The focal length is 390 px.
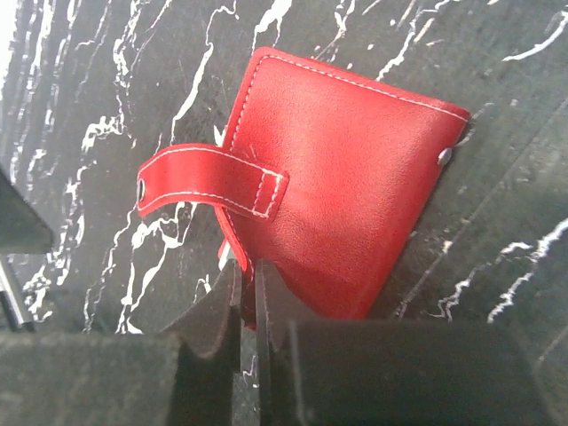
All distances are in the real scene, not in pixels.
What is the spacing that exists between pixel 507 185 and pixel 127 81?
24.3 centimetres

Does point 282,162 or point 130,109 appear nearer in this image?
point 282,162

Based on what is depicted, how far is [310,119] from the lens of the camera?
14.5 cm

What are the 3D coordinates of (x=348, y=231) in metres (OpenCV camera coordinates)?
(0.023, 0.007, 0.141)

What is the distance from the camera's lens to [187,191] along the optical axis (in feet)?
0.472

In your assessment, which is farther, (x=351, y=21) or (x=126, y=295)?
(x=126, y=295)

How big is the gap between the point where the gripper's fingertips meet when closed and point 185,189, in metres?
0.039

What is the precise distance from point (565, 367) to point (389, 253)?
0.195 ft

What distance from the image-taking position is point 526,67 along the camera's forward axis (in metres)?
0.125

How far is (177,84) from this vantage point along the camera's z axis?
0.230 meters

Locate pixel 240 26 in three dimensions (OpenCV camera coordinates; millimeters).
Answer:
(-23, -97, 199)

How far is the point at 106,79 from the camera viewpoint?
0.925ft

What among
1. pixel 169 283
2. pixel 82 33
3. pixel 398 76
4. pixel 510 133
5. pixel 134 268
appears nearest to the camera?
pixel 510 133

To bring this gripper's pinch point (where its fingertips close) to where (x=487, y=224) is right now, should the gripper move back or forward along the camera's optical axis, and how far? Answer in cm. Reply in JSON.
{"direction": "back", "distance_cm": 1.8}

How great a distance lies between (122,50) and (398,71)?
209mm

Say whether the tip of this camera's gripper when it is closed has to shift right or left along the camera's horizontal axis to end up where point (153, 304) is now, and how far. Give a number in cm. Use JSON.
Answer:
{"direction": "left", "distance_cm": 7.2}

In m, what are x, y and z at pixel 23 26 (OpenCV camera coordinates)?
(-0.283, -0.203, 0.396)

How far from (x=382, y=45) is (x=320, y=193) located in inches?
2.51

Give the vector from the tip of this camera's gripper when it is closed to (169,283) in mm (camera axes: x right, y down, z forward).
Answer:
(-57, 23, 83)

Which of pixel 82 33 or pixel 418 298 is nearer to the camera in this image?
pixel 418 298

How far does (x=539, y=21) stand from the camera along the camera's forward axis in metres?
0.123

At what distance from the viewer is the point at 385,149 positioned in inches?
5.32

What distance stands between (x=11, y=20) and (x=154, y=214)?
0.369m

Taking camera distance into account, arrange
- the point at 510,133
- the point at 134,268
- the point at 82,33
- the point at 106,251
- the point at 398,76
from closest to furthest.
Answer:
the point at 510,133
the point at 398,76
the point at 134,268
the point at 106,251
the point at 82,33

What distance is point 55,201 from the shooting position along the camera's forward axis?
0.336m

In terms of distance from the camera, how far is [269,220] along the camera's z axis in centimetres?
14.6
